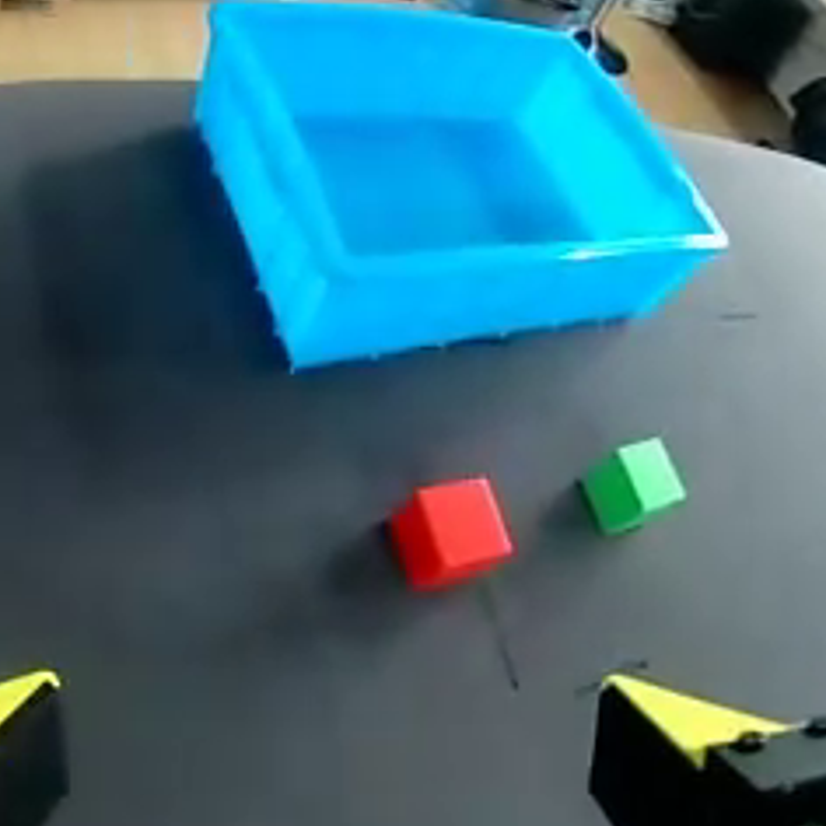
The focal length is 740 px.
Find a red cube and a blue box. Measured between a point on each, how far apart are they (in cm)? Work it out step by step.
Red cube: pixel (446, 533), depth ≈ 24.8 cm
Blue box: pixel (439, 176), depth ≈ 37.9 cm
Gap in the image plane ≈ 17.0 cm
Depth gap = 37.9 - 24.8 = 13.1 cm
Distance = sqrt(gap in the image plane^2 + depth gap^2) = sqrt(17.0^2 + 13.1^2) = 21.5 cm
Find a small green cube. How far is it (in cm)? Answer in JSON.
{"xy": [631, 488], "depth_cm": 28.7}
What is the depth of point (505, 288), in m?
0.293
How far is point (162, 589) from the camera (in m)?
0.242
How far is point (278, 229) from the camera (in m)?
0.277
